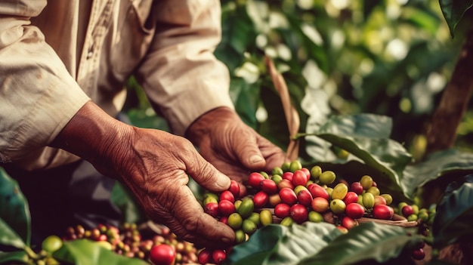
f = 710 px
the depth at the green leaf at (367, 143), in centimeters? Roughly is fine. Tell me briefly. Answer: It's 84 cm away.
